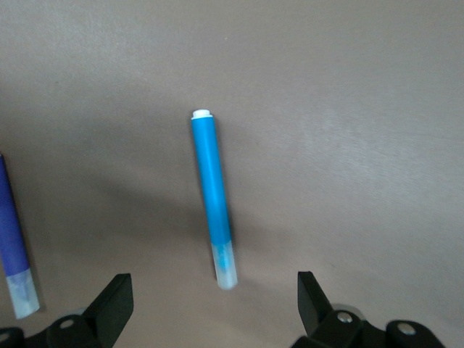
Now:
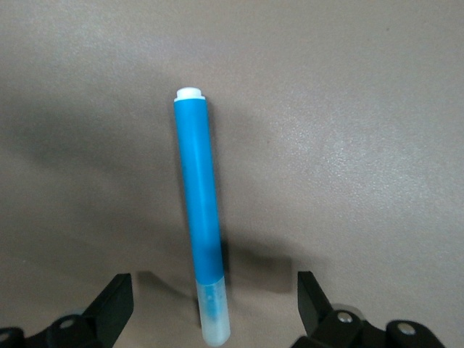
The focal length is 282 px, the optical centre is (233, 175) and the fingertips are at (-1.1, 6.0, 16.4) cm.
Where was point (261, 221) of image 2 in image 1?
[256, 201]
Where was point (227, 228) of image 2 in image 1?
[231, 206]
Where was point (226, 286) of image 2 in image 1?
[233, 247]
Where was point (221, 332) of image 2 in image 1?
[230, 279]
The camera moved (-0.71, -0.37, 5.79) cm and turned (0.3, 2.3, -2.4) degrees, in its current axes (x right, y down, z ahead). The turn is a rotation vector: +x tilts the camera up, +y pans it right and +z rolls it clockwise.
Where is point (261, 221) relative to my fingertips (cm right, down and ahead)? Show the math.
Same point in image 1: (256, 201)
Lens distortion: small
Corrected for the turn = (256, 201) rotated by (-0.3, -2.3, 2.4) degrees = (244, 203)
Parallax in y = 203 − 221 = -18 px
Pixels from centre = 203 − 175 = 28 px
Depth = (focal length × move down − pixels from centre × move ahead) / parallax = (282 × (-0.37) − 28 × 5.79) / (-18) = (-104.34 − 162.12) / (-18) = -266.46 / (-18) = 14.8 cm
Right of the camera = (x − centre x) × depth / focal length = (261 − 233) × 14.8 / 282 = 1.5 cm
Down from the camera = (y − centre y) × depth / focal length = (221 − 175) × 14.8 / 282 = 2.4 cm
Offset = (right, down, depth) − fingertips = (1.5, 2.4, 14.8) − (-1.1, 6.0, 16.4) = (2.6, -3.6, -1.6) cm
Between the fingers? no
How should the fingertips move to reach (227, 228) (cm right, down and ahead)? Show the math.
Same point in image 1: (231, 206)
Lens distortion: small
Corrected for the turn = (231, 206) rotated by (-0.3, -2.3, 2.4) degrees = (218, 207)
Parallax in y = 207 − 228 = -21 px
Pixels from centre = 207 − 175 = 32 px
Depth = (focal length × move down − pixels from centre × move ahead) / parallax = (282 × (-0.37) − 32 × 5.79) / (-21) = (-104.34 − 185.28) / (-21) = -289.62 / (-21) = 13.8 cm
Right of the camera = (x − centre x) × depth / focal length = (227 − 233) × 13.8 / 282 = -0.3 cm
Down from the camera = (y − centre y) × depth / focal length = (228 − 175) × 13.8 / 282 = 2.6 cm
Offset = (right, down, depth) − fingertips = (-0.3, 2.6, 13.8) − (-1.1, 6.0, 16.4) = (0.8, -3.4, -2.6) cm
Between the fingers? no
